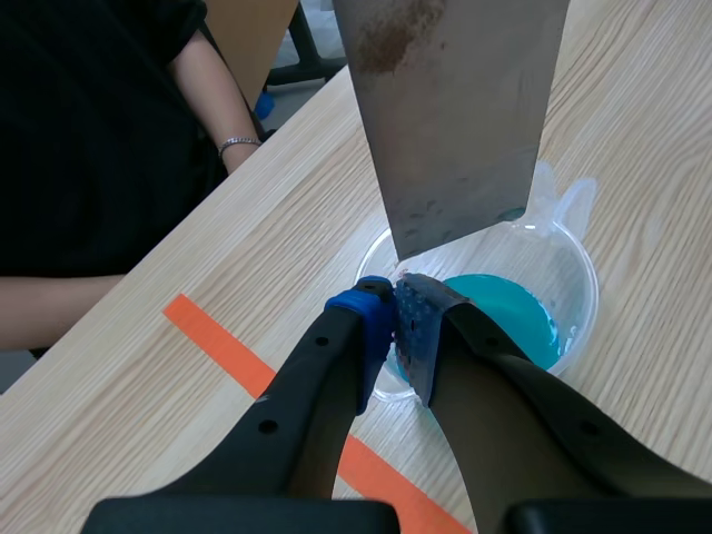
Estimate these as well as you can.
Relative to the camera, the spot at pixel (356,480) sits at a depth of 0.227 meters.
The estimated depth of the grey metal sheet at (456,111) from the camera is 0.093 meters.
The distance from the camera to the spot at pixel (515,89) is 0.092 meters.
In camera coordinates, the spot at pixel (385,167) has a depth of 0.102 meters.
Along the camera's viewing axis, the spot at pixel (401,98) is 0.086 meters out.
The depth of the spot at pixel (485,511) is 0.089 meters.
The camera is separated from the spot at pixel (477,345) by 0.087 meters.
